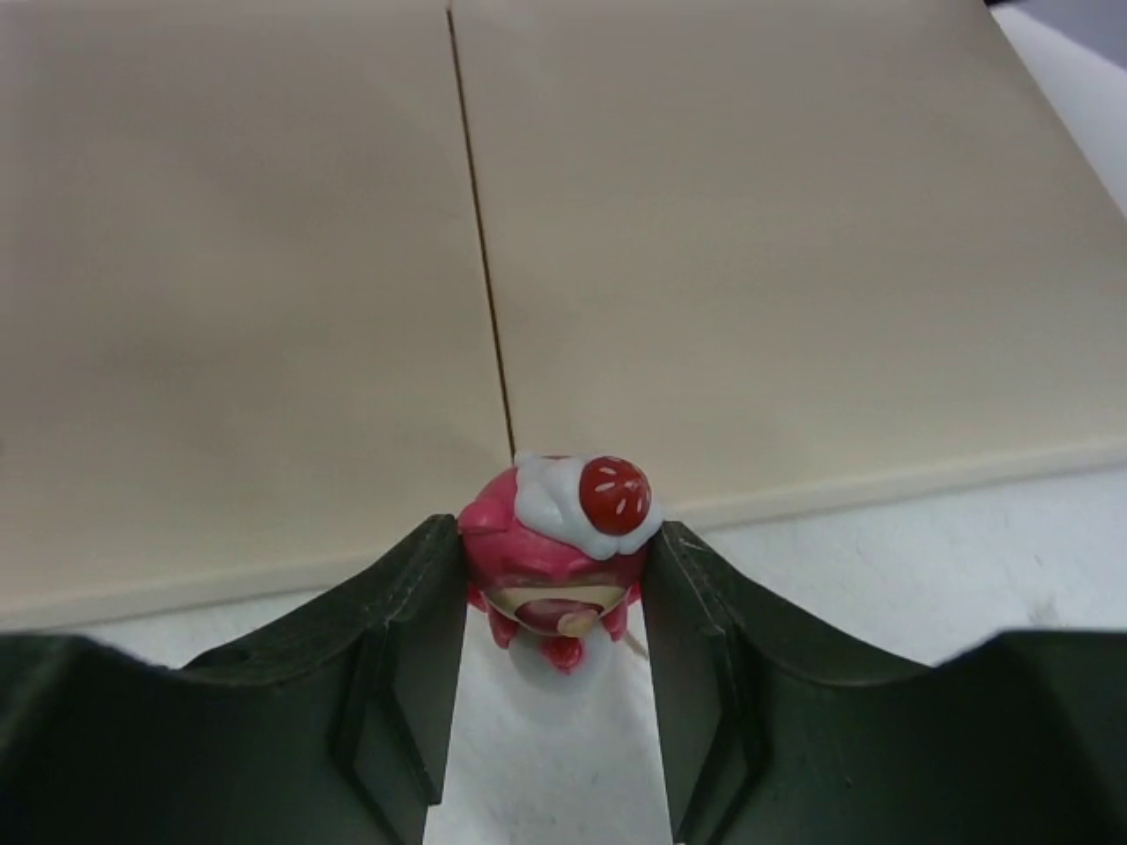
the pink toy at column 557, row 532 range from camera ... 0.12 m.
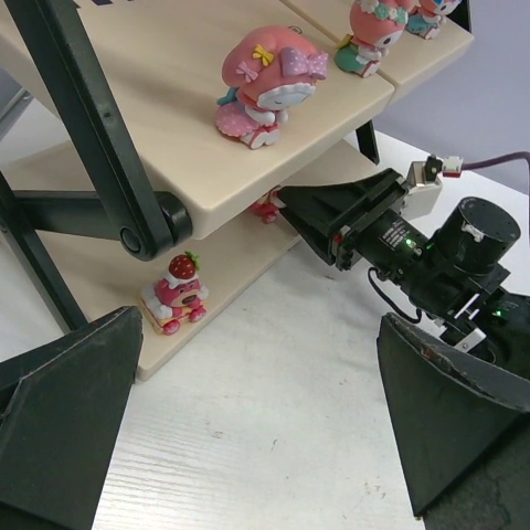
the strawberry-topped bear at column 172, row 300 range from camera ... 0.35 m.
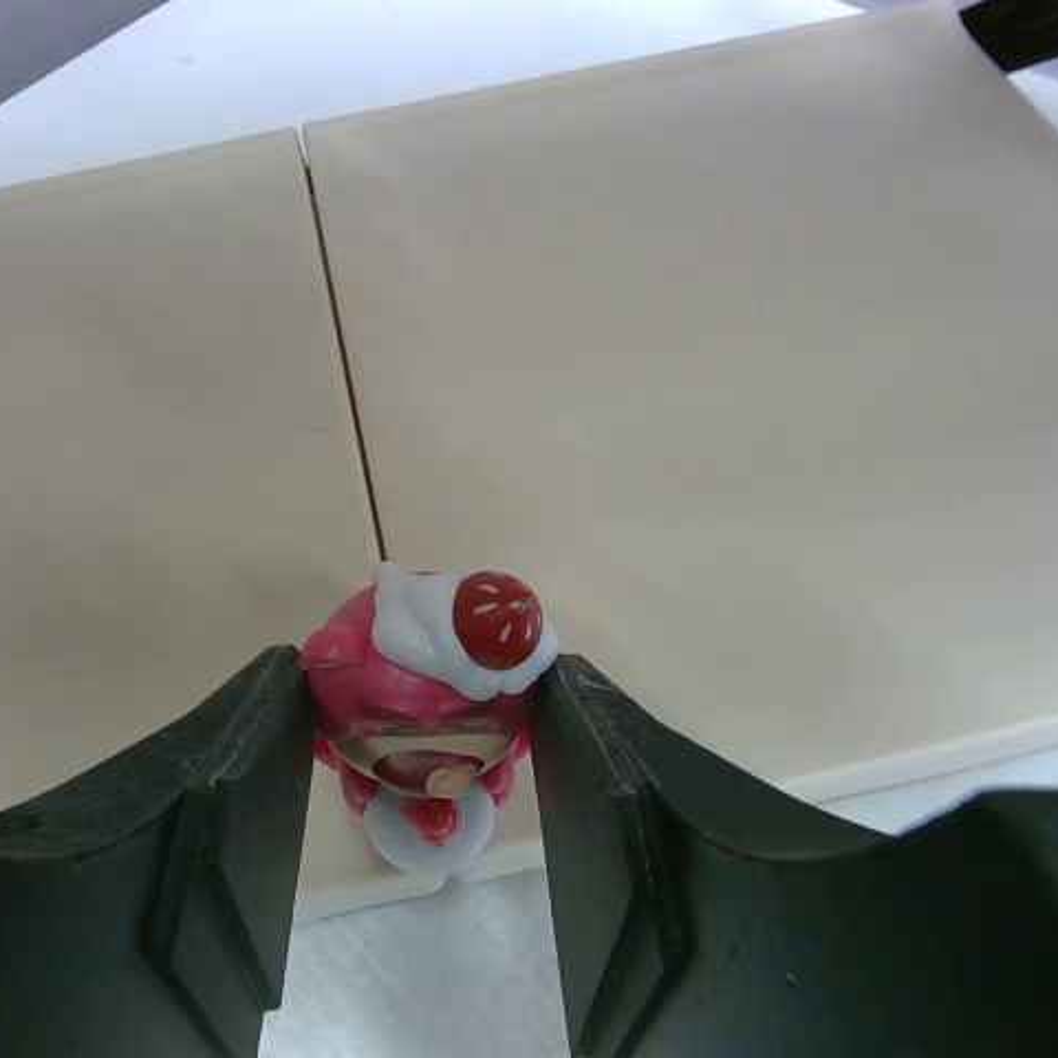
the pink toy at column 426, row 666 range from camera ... 0.12 m.
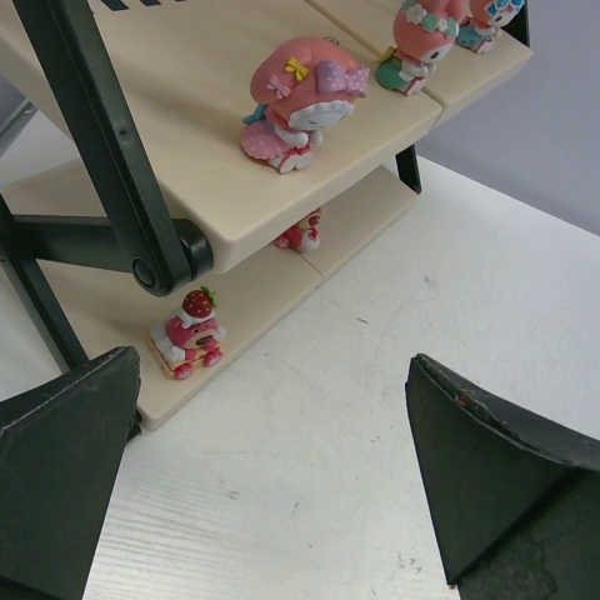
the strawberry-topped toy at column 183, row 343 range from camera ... 0.35 m.
